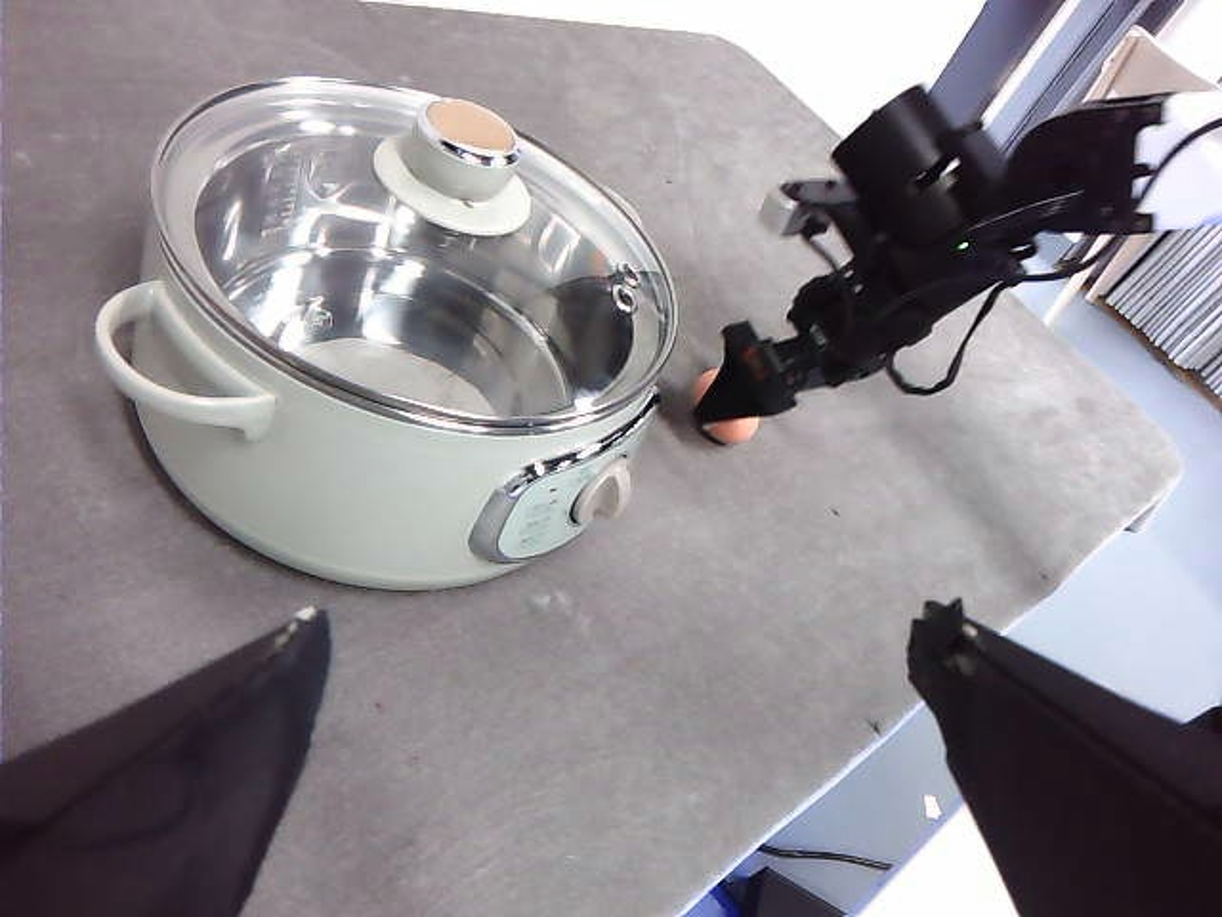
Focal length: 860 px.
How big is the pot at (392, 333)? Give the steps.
Actual span ~ 22.4 cm
Opposite edges: (145, 257), (648, 425)
Span in pixels = sqrt((648 - 145)**2 + (425 - 257)**2) = 530 px
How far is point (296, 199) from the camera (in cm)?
44.5
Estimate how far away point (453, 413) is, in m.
0.335
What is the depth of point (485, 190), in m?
0.373
